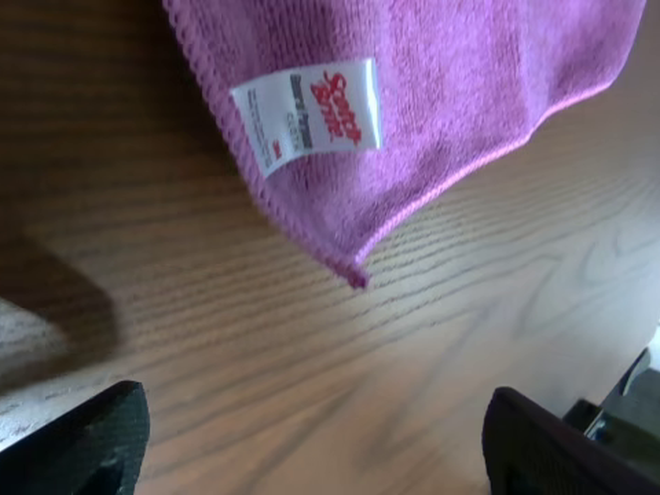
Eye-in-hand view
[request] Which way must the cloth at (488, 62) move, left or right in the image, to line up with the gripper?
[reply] left
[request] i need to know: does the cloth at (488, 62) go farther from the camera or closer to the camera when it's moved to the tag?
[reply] closer
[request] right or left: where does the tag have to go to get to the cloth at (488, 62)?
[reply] right
